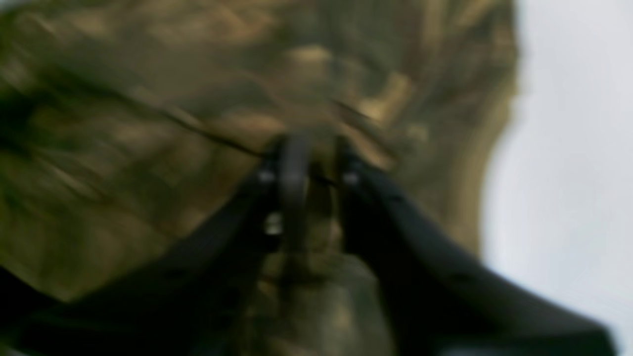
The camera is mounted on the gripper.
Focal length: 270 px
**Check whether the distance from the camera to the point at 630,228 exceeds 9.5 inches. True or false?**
false

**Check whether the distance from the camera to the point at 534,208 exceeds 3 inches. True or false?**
true

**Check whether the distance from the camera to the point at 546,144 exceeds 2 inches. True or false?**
true

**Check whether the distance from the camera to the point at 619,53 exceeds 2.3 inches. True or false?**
true

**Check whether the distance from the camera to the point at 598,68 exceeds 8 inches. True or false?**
false

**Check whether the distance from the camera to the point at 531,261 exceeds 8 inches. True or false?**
false

